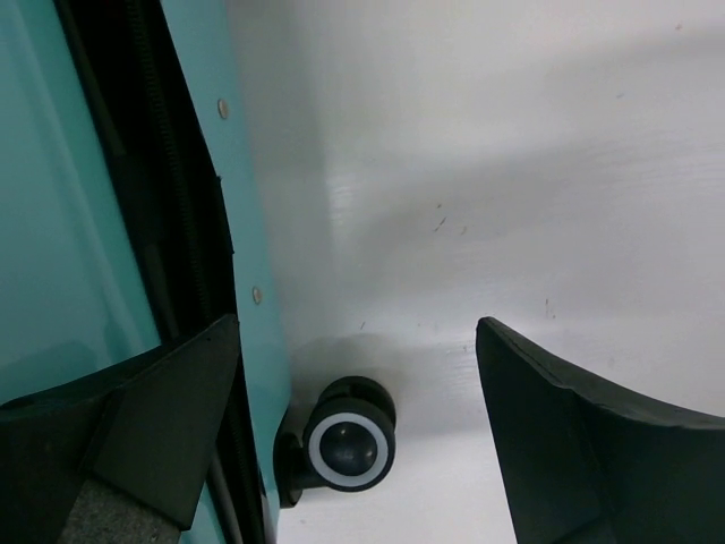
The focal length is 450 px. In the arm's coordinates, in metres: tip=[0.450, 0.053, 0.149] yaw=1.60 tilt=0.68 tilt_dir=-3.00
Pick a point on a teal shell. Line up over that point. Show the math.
Teal shell: pixel (68, 226)
Spot straight below the gripper: (379, 263)
Error right in the image: about -0.079 m
Error up in the image: about 0.036 m
Image right, in the arm's axes = (cos(yaw), sin(yaw)) = (cos(1.60), sin(1.60)) = (-0.029, 1.000)
Image up, in the arm's axes = (-sin(yaw), cos(yaw)) = (-1.000, -0.029)
Move = error right * image right + error up * image up = -0.079 * (-0.029, 1.000) + 0.036 * (-1.000, -0.029) = (-0.034, -0.080) m
New position = tip + move = (0.450, 0.053) + (-0.034, -0.080) = (0.416, -0.027) m
Distance to move = sqrt((-0.034)^2 + (-0.080)^2) = 0.087 m
Lined up already (within 0.02 m)? 0.087 >= 0.02, so no
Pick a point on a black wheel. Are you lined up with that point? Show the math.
Black wheel: pixel (350, 448)
Spot straight below the gripper: (379, 263)
Error right in the image: about -0.013 m
Error up in the image: about -0.100 m
Image right, in the arm's axes = (cos(yaw), sin(yaw)) = (cos(1.60), sin(1.60)) = (-0.029, 1.000)
Image up, in the arm's axes = (-sin(yaw), cos(yaw)) = (-1.000, -0.029)
Move = error right * image right + error up * image up = -0.013 * (-0.029, 1.000) + (-0.100) * (-1.000, -0.029) = (0.100, -0.010) m
New position = tip + move = (0.450, 0.053) + (0.100, -0.010) = (0.550, 0.043) m
Distance to move = sqrt(0.100^2 + (-0.010)^2) = 0.100 m
Lined up (within 0.02 m)? 0.100 >= 0.02, so no
